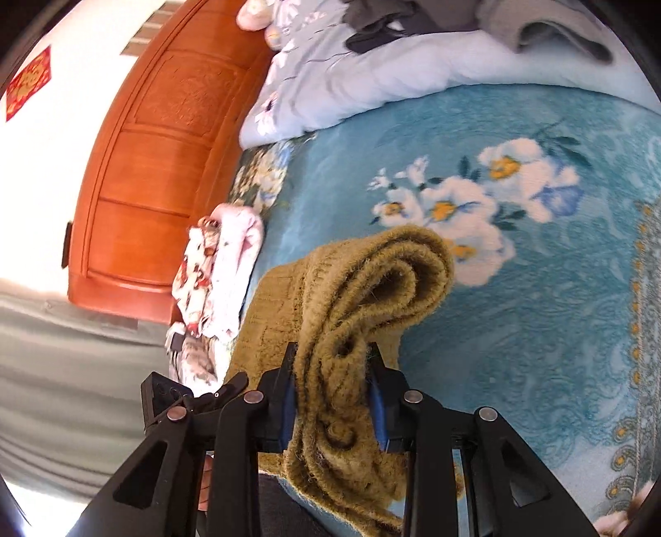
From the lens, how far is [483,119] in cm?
17.7

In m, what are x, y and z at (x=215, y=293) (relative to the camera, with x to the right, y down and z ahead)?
(-0.240, 0.022, 0.495)

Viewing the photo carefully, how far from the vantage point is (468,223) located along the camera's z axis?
19.3 cm

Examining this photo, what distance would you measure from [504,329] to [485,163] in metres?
0.15

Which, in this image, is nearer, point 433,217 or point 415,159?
point 433,217

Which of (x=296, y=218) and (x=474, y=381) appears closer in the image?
(x=474, y=381)

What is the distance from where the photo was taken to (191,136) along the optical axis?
0.69m

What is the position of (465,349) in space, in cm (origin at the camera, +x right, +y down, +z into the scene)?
(11.1, 5.4, 17.9)

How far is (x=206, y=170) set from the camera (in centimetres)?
77.7

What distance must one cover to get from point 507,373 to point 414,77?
0.31 metres

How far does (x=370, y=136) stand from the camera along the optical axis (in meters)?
0.31

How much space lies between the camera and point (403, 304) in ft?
0.37

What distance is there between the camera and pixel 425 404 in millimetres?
74

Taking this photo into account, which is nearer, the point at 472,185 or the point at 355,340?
the point at 355,340

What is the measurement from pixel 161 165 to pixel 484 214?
0.93 m

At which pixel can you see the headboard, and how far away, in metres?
(157, 165), 0.655 metres

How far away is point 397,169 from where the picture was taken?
26.6 cm

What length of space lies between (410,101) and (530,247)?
240 millimetres
